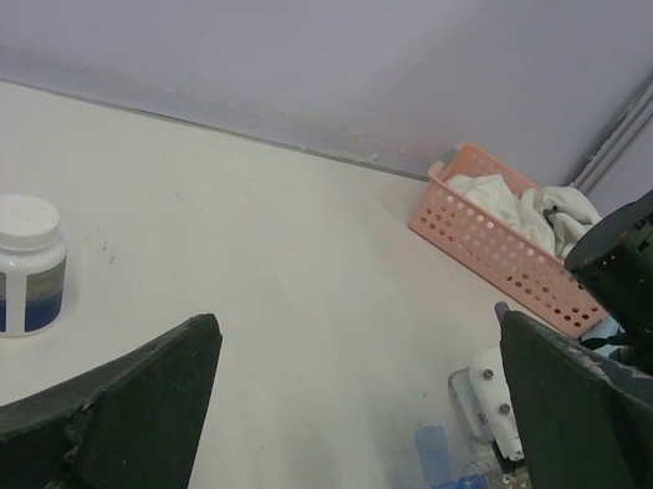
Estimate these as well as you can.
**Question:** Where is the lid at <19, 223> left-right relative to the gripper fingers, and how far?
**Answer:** left 19.9 cm

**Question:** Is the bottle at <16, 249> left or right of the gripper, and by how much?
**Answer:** left 20.0 cm

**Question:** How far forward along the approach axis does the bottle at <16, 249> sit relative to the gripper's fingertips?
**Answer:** approx. 10.5 cm

